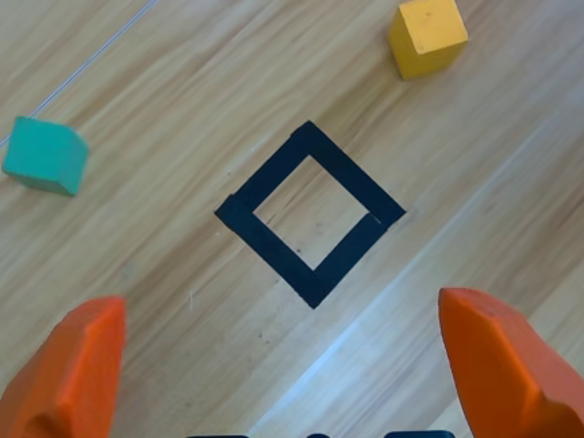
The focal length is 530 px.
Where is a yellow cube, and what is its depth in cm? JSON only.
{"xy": [427, 31], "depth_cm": 37.0}
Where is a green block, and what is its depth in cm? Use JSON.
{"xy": [45, 157], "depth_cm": 36.0}
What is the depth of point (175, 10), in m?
0.414
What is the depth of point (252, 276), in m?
0.393
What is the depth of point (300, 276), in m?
0.393
